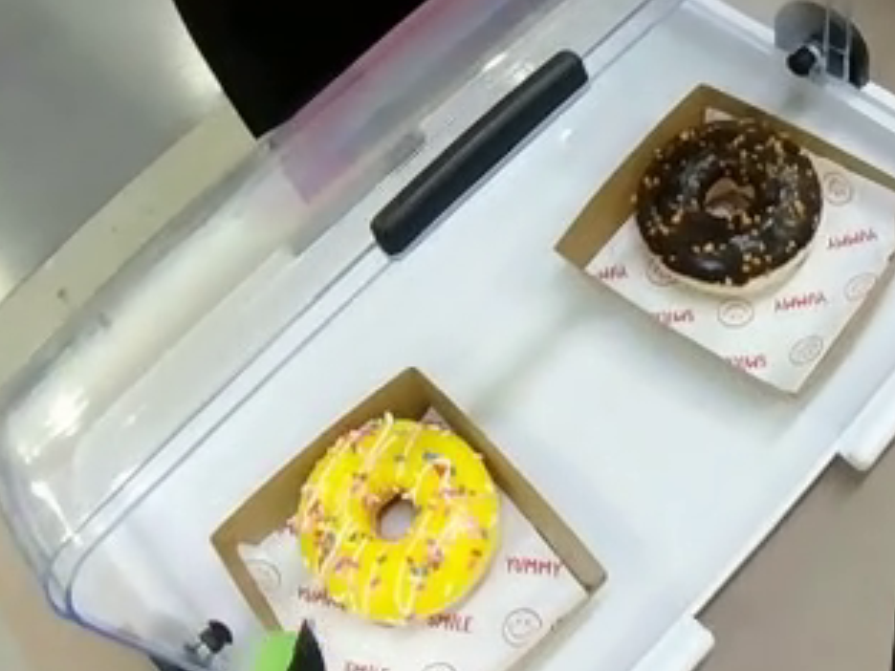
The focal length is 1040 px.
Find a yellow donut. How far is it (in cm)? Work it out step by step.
Location: (414, 577)
Endpoints: (329, 591), (473, 447)
Size in pixels = √((473 - 329)² + (591 - 447)²) = 204 px
Physical size ≈ 9.3 cm
Distance = focal length · physical size / size in pixels = 1040 · 9.3 / 204 = 47.4 cm
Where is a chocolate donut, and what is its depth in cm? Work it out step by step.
Location: (732, 199)
Endpoints: (638, 206), (821, 206)
Size in pixels = 821 - 638 = 183 px
Physical size ≈ 9.2 cm
Distance = focal length · physical size / size in pixels = 1040 · 9.2 / 183 = 52.3 cm
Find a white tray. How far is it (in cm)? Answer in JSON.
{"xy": [669, 457], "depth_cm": 48.1}
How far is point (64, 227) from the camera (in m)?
1.826
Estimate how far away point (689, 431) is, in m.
0.486
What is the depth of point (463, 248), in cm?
55.3
